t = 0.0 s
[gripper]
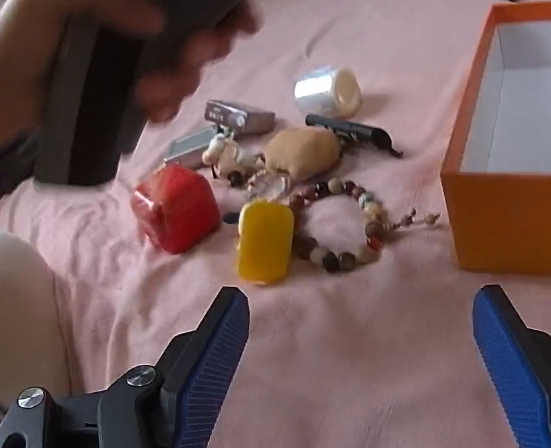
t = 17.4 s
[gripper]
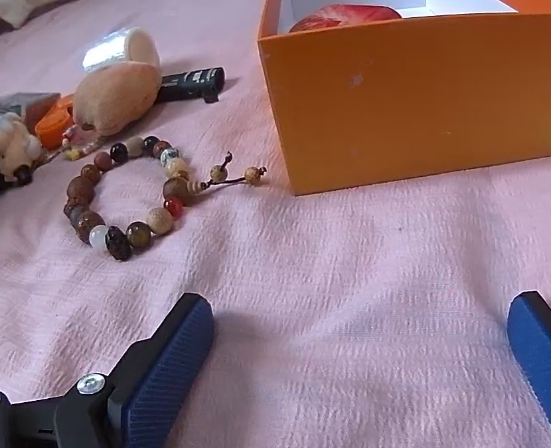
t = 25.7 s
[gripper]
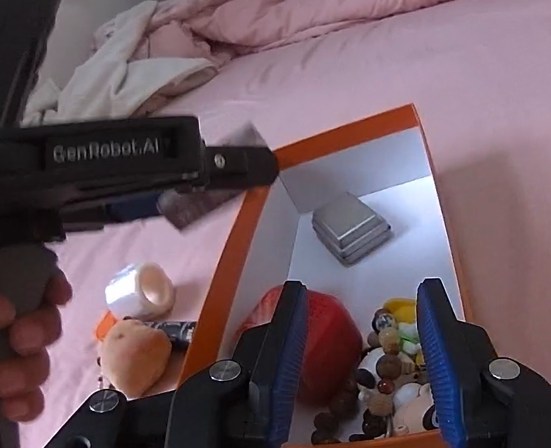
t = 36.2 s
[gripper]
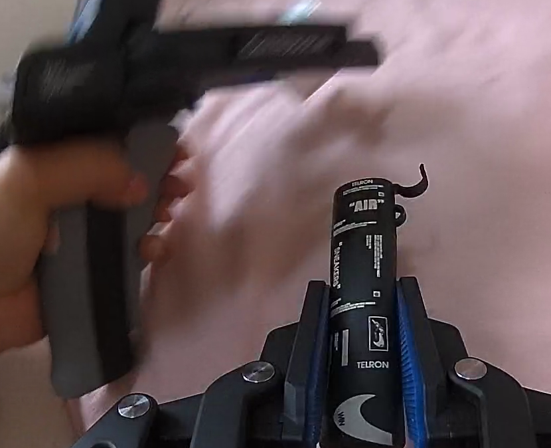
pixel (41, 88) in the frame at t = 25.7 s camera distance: 1079 mm
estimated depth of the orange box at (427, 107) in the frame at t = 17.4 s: 135 mm
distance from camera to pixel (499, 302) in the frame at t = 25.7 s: 195 mm
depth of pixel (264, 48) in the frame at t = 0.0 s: 574 mm
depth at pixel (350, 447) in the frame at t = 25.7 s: 114 mm
